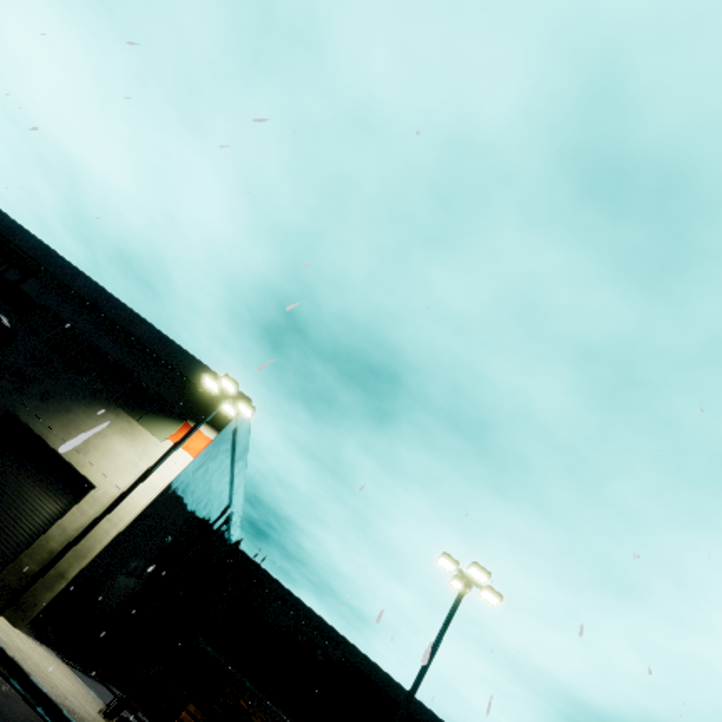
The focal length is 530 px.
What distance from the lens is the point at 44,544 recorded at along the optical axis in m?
18.9

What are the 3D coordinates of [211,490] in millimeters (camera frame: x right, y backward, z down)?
(-7643, -27097, 6395)

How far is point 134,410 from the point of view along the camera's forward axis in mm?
22420

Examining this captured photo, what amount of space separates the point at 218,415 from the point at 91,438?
16.2ft

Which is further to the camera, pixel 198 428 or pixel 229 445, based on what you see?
pixel 229 445

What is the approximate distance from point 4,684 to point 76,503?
9540mm

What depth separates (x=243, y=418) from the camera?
23.7m

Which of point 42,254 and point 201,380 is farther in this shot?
point 42,254

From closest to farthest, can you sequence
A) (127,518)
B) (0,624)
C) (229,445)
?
1. (0,624)
2. (127,518)
3. (229,445)

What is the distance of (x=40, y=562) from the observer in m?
18.6

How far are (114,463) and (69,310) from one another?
8.12 m

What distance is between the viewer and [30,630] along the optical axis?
59.3 feet

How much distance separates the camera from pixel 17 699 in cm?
1088

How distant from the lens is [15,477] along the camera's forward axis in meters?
20.2

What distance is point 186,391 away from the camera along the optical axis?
23.3 meters

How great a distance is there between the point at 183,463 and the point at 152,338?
247 inches

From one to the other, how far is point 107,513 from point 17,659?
19.6ft

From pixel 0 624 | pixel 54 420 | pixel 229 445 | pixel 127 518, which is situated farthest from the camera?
pixel 229 445

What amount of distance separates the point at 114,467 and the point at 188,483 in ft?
11.5

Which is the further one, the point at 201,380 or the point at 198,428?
the point at 201,380

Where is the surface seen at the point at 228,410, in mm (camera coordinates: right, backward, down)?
(-5682, -22381, 2006)

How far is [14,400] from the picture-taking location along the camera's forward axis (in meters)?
21.4

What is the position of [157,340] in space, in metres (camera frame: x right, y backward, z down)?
(-9.38, -24.07, -0.99)
